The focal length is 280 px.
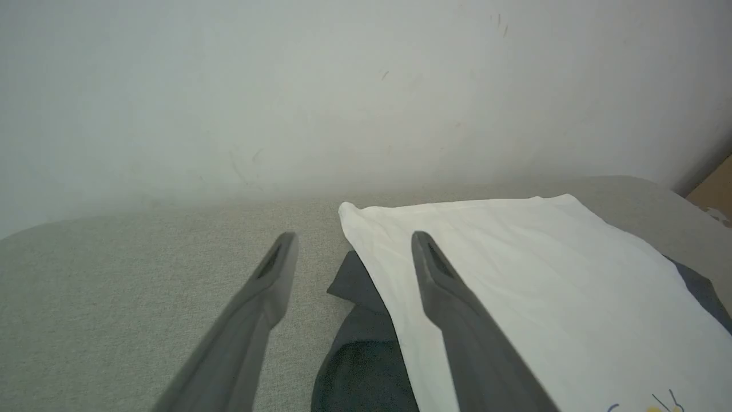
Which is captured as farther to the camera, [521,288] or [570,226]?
[570,226]

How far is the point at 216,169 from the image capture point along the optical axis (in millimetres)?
480

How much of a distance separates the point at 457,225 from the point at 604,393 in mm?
194

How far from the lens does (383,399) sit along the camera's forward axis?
0.20 meters

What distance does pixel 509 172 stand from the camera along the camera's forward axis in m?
0.64

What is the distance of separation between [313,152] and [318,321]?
1.049 ft

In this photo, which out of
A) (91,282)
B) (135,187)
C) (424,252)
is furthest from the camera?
(135,187)

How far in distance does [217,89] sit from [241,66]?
0.05 meters

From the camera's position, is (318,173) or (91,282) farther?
(318,173)

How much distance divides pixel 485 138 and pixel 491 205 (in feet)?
0.76

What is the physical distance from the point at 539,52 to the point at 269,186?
52.4cm

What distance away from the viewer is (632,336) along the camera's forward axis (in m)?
0.25

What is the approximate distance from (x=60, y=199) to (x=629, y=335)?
79.6 cm

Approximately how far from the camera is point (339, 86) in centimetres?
43.1

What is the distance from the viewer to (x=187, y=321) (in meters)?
0.24

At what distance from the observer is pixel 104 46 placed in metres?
0.33

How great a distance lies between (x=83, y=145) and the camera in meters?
0.40

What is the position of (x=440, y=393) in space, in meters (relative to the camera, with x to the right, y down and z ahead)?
(0.057, 0.147, 0.208)

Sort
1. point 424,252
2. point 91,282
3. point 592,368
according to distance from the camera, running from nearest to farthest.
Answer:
point 424,252, point 592,368, point 91,282

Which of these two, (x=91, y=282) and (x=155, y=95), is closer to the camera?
(x=91, y=282)

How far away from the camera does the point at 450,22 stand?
403 mm

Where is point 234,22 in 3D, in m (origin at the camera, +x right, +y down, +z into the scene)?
(-0.164, -0.222, 0.348)

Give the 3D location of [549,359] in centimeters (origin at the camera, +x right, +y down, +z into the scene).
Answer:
(15.5, 13.5, 22.9)
